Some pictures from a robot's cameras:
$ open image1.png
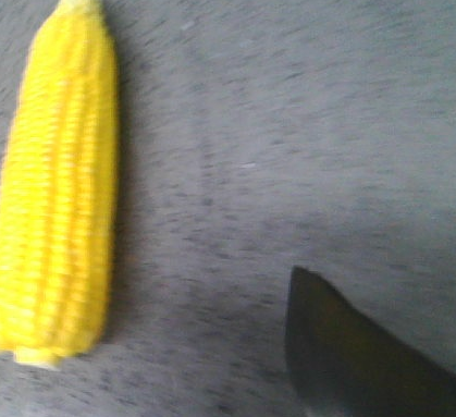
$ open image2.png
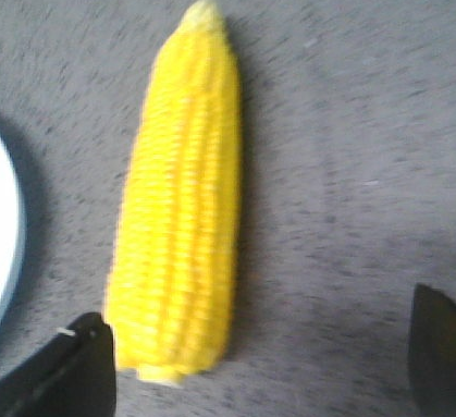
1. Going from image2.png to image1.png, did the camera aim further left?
no
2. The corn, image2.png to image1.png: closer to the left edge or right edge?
left edge
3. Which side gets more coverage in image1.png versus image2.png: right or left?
right
